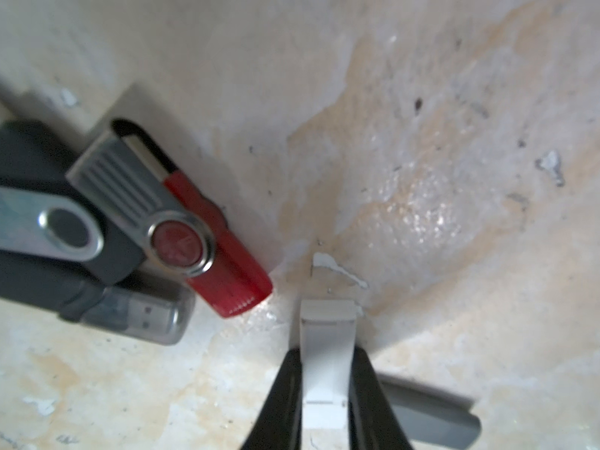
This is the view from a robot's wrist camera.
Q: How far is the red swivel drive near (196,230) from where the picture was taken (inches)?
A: ~2.5 in
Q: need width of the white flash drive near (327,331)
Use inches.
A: ~0.7 in
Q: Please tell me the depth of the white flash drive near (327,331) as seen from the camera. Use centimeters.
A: ~7.9 cm
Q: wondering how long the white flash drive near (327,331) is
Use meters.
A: ~0.046 m
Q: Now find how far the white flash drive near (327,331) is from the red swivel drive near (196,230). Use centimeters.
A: ~4.8 cm
